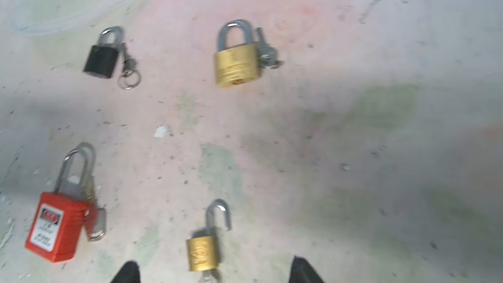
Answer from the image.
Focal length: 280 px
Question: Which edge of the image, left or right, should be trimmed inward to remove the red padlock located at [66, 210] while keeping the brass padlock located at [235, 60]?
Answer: left

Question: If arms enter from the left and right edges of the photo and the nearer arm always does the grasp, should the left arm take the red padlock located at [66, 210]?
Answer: yes

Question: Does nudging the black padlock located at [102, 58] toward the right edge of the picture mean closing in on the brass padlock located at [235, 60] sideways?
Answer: yes

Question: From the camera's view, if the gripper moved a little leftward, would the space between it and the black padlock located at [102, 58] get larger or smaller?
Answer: smaller

